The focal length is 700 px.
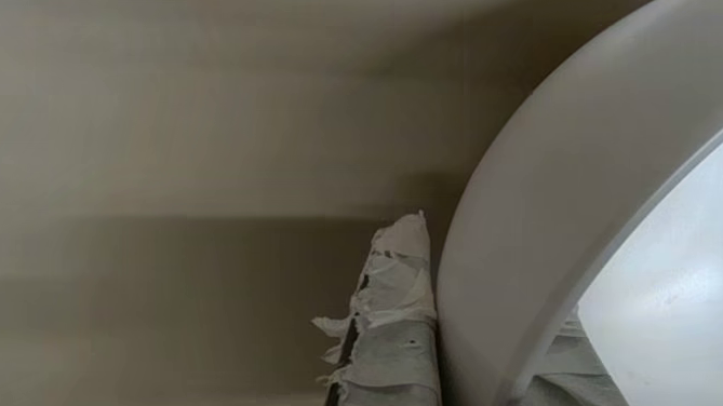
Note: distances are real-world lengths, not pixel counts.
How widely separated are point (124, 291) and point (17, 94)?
0.050 metres

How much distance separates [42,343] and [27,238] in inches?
1.18

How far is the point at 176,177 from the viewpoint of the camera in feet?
0.527

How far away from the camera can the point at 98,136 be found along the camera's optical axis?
0.153 metres

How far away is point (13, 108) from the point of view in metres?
0.148

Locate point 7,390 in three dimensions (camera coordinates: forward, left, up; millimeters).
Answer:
(177, 90, -48)

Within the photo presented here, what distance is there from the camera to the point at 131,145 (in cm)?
15.6

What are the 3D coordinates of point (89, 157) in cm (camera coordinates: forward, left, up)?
(15.5, 5.8, 0.9)

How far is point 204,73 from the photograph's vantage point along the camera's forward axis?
0.501ft

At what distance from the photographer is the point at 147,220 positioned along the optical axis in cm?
16.3

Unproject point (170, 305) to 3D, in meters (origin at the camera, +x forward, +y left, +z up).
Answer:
(0.174, 0.047, -0.025)

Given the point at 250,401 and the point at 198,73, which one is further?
the point at 250,401

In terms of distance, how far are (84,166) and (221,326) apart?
52mm

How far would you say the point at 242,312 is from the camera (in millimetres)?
179

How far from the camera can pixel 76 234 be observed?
0.161 m

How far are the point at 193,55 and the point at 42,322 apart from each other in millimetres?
75

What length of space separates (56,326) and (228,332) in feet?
0.134

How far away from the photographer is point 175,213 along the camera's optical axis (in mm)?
164

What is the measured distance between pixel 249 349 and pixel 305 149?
0.187 ft
